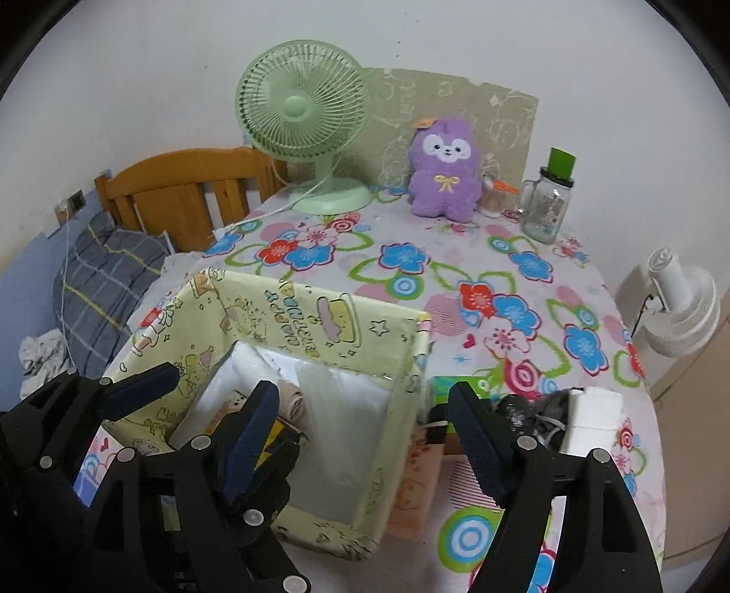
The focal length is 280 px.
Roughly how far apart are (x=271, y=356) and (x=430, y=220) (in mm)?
373

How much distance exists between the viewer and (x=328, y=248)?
412 mm

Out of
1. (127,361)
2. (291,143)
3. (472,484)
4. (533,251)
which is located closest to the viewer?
(127,361)

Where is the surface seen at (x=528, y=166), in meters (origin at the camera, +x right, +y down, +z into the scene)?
(0.364, -0.322, 0.478)

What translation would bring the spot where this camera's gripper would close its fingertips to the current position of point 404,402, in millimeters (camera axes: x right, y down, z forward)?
(21, 10, 11)

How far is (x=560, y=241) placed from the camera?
18.48 inches

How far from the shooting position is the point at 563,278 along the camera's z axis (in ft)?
1.24

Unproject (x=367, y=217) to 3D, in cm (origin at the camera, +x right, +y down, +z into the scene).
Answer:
(0.9, -17.1, 48.5)

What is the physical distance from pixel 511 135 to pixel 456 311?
1.449 feet

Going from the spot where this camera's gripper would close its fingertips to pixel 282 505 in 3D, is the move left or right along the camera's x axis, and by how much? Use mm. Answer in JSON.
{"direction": "left", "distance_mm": 31}

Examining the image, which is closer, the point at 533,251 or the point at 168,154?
the point at 533,251

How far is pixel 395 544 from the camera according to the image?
15.2 cm

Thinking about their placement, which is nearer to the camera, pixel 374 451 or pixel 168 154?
pixel 374 451

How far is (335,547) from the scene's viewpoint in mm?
86

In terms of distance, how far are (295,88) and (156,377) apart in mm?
399

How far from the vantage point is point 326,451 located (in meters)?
0.20

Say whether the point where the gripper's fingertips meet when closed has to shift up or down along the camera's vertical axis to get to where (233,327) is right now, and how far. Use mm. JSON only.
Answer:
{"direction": "up", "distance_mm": 22}

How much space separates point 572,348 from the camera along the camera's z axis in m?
0.28

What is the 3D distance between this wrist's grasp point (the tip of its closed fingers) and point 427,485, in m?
0.10

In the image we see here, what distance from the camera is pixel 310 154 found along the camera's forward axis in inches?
15.80

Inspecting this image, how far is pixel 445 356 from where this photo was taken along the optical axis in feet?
0.90

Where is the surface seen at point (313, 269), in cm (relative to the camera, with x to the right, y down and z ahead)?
(-6.7, -5.9, 37.5)

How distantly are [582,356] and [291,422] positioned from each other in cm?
33.6

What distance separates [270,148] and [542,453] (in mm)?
490

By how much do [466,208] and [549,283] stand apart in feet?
0.66

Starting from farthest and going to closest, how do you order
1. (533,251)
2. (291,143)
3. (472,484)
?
(533,251) > (291,143) > (472,484)

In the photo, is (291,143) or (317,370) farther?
(291,143)
